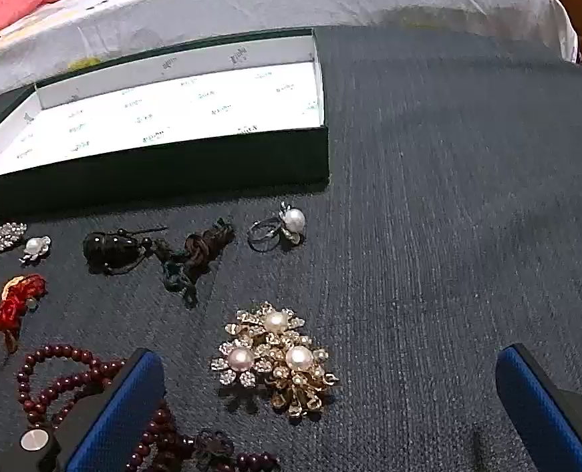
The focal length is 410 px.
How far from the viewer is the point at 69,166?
0.223 meters

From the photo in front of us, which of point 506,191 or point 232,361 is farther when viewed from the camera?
point 506,191

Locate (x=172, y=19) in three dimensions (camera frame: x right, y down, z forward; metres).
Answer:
(-0.198, -0.348, 0.578)

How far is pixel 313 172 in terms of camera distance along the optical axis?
0.751 ft

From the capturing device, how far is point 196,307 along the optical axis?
178mm

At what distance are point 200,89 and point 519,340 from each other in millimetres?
330

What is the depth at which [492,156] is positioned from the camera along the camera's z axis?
0.238 meters

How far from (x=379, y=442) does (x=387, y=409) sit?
0.013 m

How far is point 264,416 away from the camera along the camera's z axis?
136 mm

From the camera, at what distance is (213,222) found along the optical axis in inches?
8.60

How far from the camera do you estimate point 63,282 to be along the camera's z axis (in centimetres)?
19.8

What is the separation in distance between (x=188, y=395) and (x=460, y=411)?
3.96 inches

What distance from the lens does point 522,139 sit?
25.0cm

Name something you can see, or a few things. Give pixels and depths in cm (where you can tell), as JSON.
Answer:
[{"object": "dark blue-grey ribbed cloth", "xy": [458, 205], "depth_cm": 20.6}, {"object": "bead string", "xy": [71, 378]}]

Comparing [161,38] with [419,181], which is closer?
[419,181]

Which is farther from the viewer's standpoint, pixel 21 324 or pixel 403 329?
pixel 21 324

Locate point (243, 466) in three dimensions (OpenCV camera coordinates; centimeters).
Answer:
(-1.7, 7.6, 12.0)

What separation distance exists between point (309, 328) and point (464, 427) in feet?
0.237
